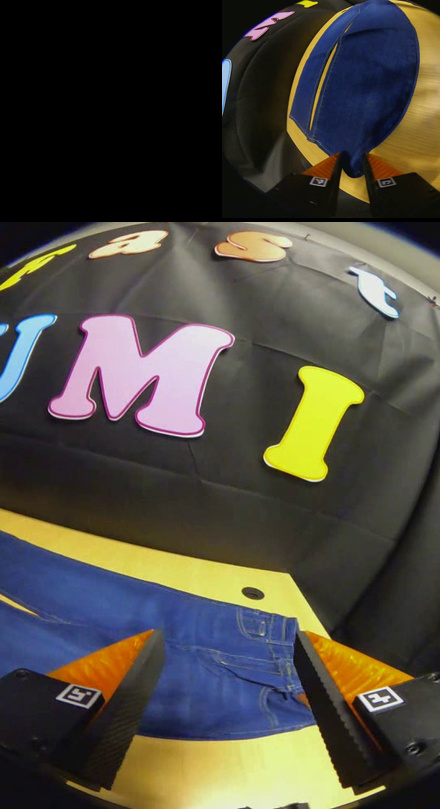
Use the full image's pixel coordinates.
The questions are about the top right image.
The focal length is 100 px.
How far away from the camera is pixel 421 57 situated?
0.067m

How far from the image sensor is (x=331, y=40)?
0.238m

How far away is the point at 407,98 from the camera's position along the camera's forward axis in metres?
0.088

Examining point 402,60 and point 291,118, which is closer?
point 402,60

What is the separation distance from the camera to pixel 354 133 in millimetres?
144

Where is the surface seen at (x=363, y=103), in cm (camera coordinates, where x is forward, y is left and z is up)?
(13.7, -4.7, 0.9)

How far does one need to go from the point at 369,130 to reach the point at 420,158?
0.283 ft

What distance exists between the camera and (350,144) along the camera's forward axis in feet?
0.489

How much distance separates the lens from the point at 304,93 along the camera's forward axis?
0.312 m

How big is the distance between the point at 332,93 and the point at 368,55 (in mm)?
107

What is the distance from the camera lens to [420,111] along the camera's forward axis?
75mm

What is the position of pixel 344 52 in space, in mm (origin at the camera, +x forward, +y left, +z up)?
(178, -22, 140)

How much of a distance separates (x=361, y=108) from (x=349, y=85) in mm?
52

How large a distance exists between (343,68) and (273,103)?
39.6cm

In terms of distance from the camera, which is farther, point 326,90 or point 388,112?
point 326,90

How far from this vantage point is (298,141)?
35.8 centimetres

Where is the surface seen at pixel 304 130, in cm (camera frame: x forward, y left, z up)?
(29.6, 8.8, -7.6)

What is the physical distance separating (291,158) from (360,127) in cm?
52.7

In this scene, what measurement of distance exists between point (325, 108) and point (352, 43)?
0.569 ft

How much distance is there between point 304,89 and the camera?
31.5 centimetres

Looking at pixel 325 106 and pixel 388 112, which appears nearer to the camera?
pixel 388 112

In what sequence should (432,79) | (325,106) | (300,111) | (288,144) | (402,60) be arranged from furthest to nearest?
1. (288,144)
2. (300,111)
3. (325,106)
4. (402,60)
5. (432,79)

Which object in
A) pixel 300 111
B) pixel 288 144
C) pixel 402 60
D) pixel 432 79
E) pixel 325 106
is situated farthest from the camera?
pixel 288 144
